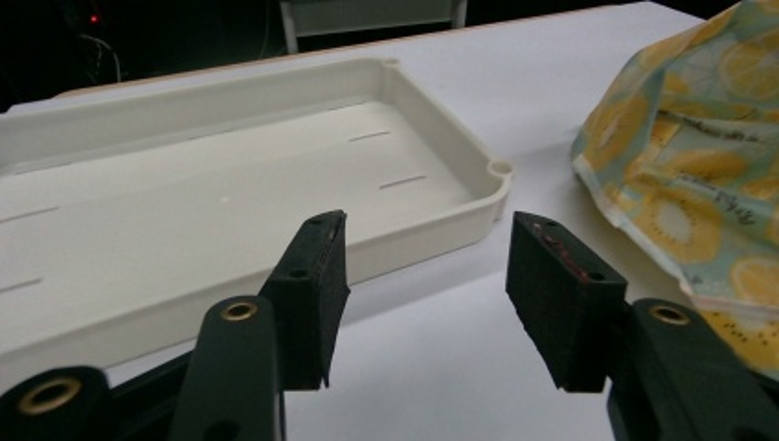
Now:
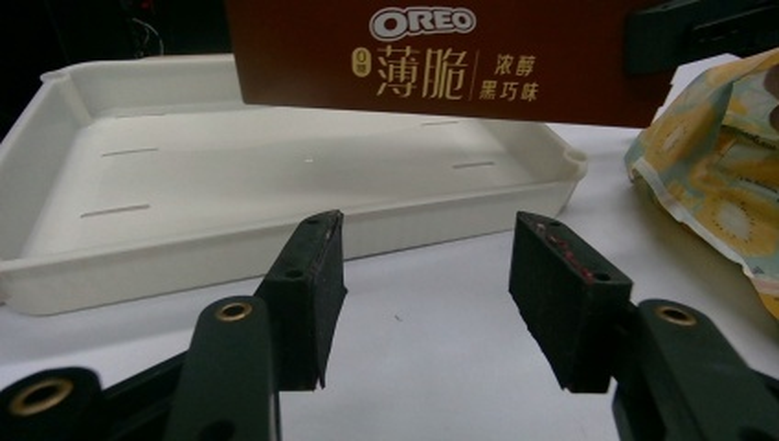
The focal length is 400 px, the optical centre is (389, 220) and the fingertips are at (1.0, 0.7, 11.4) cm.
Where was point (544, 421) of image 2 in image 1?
out of view
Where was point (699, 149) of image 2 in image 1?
[634, 144]
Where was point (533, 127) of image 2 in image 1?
[460, 135]
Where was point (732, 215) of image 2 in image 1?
[671, 217]
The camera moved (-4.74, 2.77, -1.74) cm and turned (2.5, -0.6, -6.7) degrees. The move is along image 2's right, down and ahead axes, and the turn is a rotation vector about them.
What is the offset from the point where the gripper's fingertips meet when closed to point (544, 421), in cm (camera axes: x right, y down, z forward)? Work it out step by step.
Match in image 1: out of view, so can't triangulate
Estimated depth ~ 16.4 cm
Right of the camera = (x - centre x) * depth / focal length = (544 - 389) * 16.4 / 400 = 6.4 cm
Down from the camera = (y - centre y) * depth / focal length = (421 - 220) * 16.4 / 400 = 8.2 cm
Offset = (right, down, depth) - fingertips = (6.4, 8.2, 16.4) - (1.0, 0.7, 11.4) = (5.4, 7.5, 5.0) cm
If I closed now, would that point be between the fingertips? no
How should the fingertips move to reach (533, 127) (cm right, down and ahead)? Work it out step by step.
Match in image 1: (460, 135)
Lens distortion: small
Corrected for the turn = (460, 135) rotated by (-2.5, 0.6, 6.7) degrees = (472, 162)
Disparity in x = 472 - 533 = -61 px
Pixels from centre = 472 - 389 = 83 px
Depth = (focal length * move right - pixels from centre * move ahead) / disparity = (400 * (-4.74) - 83 * (-1.74)) / (-61) = (-1896 - (-144.42)) / (-61) = -1751.58 / (-61) = 28.7 cm
Right of the camera = (x - centre x) * depth / focal length = (533 - 389) * 28.7 / 400 = 10.3 cm
Down from the camera = (y - centre y) * depth / focal length = (127 - 220) * 28.7 / 400 = -6.7 cm
Offset = (right, down, depth) - fingertips = (10.3, -6.7, 28.7) - (1.0, 0.7, 11.4) = (9.3, -7.4, 17.3) cm
If I closed now, would that point be between the fingertips? no
